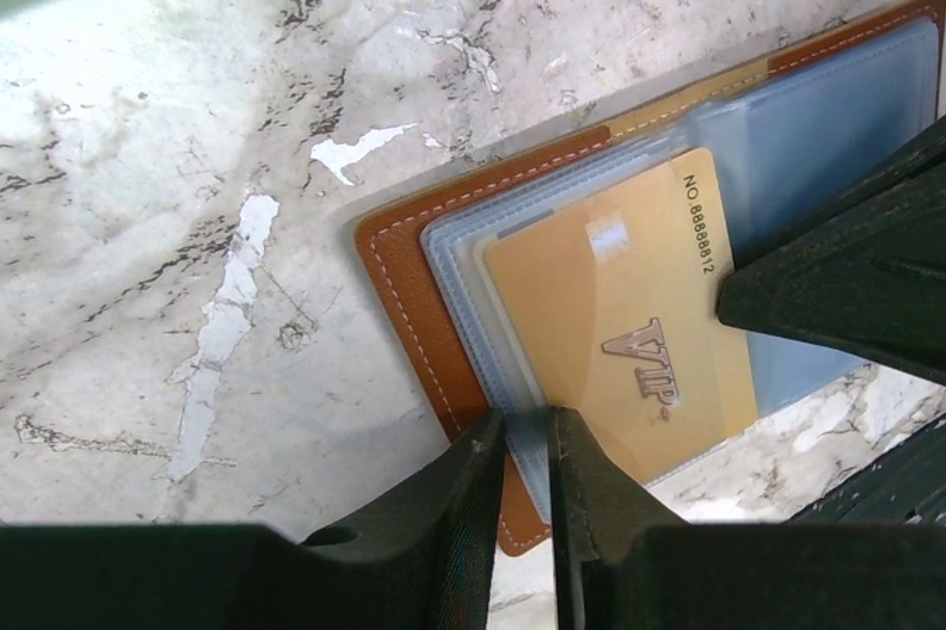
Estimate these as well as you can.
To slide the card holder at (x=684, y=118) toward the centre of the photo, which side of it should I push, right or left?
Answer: right
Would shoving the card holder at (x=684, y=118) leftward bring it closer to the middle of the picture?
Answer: yes
